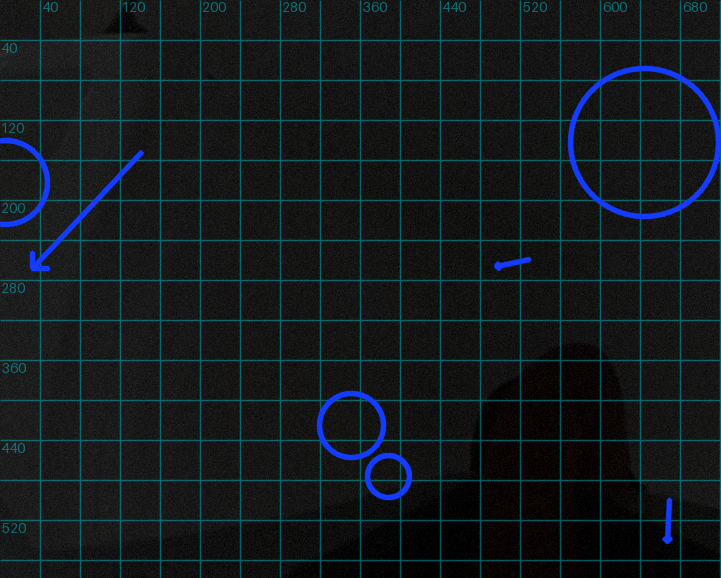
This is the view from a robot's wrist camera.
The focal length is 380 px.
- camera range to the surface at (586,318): 151 millimetres
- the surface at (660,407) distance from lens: 128 millimetres
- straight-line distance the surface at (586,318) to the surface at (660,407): 54 millimetres
